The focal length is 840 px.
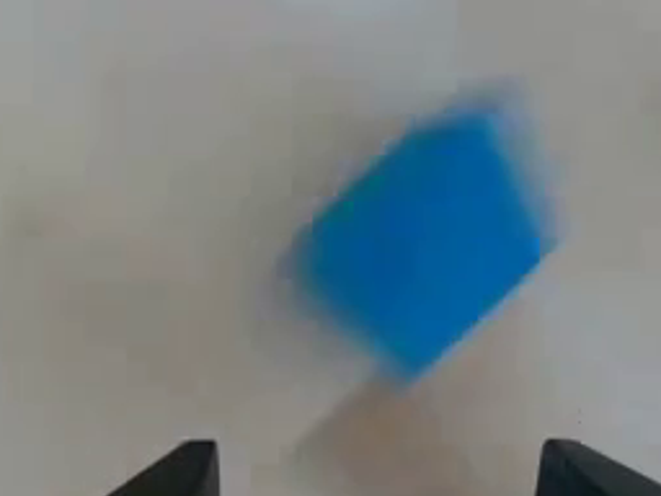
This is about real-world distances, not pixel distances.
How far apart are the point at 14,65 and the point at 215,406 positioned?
2.36 inches

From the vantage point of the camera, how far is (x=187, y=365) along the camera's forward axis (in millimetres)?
132

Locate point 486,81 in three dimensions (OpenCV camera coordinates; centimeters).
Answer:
(2.4, -2.5, 13.2)

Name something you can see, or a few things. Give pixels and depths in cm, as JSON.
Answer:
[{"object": "blue block", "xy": [427, 236], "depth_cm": 12.4}]

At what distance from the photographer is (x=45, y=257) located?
0.128 m

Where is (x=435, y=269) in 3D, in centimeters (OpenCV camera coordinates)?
(1.5, 0.3, 12.5)

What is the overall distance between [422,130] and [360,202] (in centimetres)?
1.6

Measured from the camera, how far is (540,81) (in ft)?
0.436

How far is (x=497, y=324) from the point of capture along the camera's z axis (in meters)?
0.137

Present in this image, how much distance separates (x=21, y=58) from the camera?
124mm

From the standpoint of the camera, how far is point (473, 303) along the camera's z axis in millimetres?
127

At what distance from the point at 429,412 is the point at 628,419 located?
1.37 inches

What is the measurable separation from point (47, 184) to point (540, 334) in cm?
8.2

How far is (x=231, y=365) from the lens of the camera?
0.133m

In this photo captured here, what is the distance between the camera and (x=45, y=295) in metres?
0.128
